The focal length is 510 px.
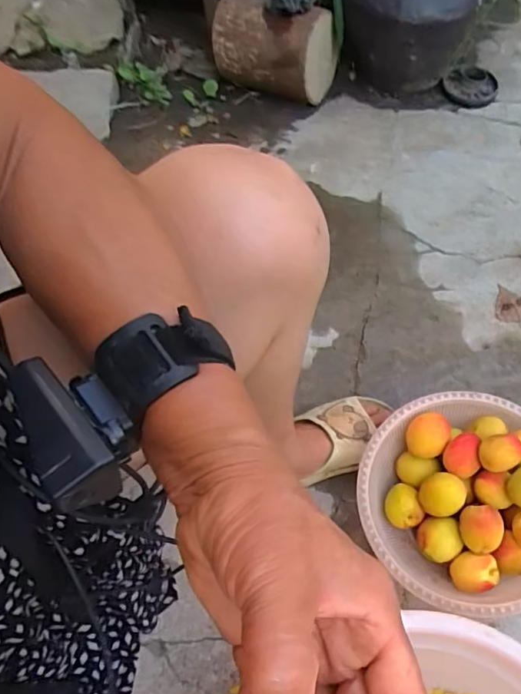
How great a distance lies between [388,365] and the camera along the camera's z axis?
0.78 meters

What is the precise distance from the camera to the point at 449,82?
112.9 cm

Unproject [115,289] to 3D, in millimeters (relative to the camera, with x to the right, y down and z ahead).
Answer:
(-61, -22, 258)

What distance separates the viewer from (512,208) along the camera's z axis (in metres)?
0.94

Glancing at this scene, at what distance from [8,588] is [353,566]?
28.4cm

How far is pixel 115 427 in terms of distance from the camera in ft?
0.81

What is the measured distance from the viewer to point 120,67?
113.0 centimetres

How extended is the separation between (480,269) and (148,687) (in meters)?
0.79

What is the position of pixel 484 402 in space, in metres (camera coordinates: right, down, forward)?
(0.300, 0.079, 0.629)

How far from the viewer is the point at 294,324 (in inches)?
14.26

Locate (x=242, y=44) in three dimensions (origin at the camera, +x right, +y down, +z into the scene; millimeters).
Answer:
(-11, -538, 1053)

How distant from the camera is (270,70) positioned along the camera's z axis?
3.456 ft

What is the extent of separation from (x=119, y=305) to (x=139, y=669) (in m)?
0.51

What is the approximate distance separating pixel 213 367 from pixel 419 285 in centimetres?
68.7

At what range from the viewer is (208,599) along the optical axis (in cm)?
21.5

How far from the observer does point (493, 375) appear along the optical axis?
28.80 inches
